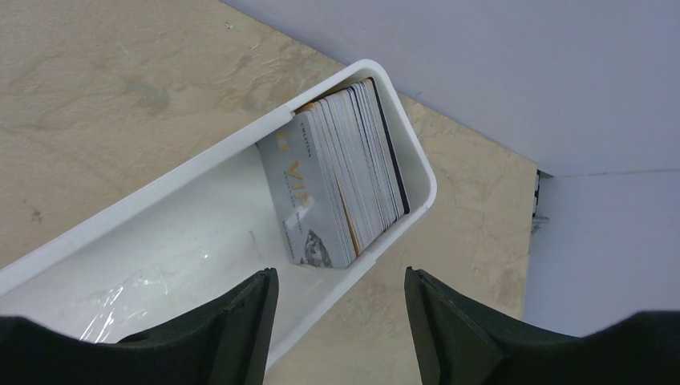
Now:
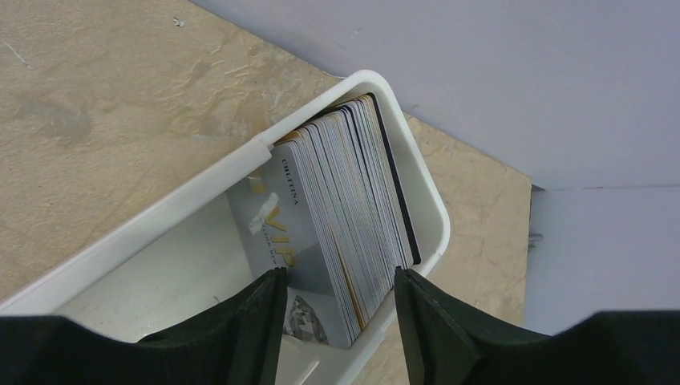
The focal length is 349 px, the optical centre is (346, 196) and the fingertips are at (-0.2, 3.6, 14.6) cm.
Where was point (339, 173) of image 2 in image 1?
[343, 136]
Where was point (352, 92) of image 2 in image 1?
[356, 76]
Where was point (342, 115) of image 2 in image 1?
[347, 93]
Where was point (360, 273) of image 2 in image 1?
[358, 213]
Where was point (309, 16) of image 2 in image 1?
[326, 19]
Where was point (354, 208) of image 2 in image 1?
[355, 163]
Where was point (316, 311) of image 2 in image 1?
[323, 241]
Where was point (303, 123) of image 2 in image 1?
[316, 97]
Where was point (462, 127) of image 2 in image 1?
[462, 112]
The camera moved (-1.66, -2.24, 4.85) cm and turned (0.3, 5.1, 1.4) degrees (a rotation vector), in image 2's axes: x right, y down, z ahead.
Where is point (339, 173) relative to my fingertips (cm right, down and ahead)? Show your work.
Match in image 1: (343, 136)
Lens distortion: small
Corrected for the turn = (343, 136) rotated by (-0.3, -5.1, -1.4) degrees = (310, 138)
Disparity in y = 138 - 173 = -35 px
Pixels from centre = 138 - 196 = -58 px
Depth = (focal length × move down - pixels from centre × move ahead) / disparity = (349 × (-2.24) - (-58) × 4.85) / (-35) = (-781.76 - (-281.3)) / (-35) = -500.46 / (-35) = 14.3 cm
Right of the camera = (x - centre x) × depth / focal length = (339 - 346) × 14.3 / 349 = -0.3 cm
Down from the camera = (y - centre y) × depth / focal length = (173 - 196) × 14.3 / 349 = -0.9 cm
Offset = (right, down, depth) - fingertips = (-0.3, -0.9, 14.3) - (-0.2, 3.6, 14.6) = (-0.1, -4.5, -0.3) cm
Is that point where the fingertips would close? no
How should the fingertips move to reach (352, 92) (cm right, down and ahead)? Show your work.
Match in image 1: (356, 76)
Lens distortion: small
Corrected for the turn = (356, 76) rotated by (-0.3, -5.1, -1.4) degrees = (322, 78)
Disparity in x = 322 - 352 = -30 px
Pixels from centre = 322 - 346 = -24 px
Depth = (focal length × move right - pixels from centre × move ahead) / disparity = (349 × (-1.66) - (-24) × 4.85) / (-30) = (-579.34 - (-116.4)) / (-30) = -462.94 / (-30) = 15.4 cm
Right of the camera = (x - centre x) × depth / focal length = (352 - 346) × 15.4 / 349 = 0.3 cm
Down from the camera = (y - centre y) × depth / focal length = (92 - 196) × 15.4 / 349 = -4.6 cm
Offset = (right, down, depth) - fingertips = (0.3, -4.6, 15.4) - (-0.2, 3.6, 14.6) = (0.5, -8.2, 0.8) cm
Is that point where the fingertips would close? no
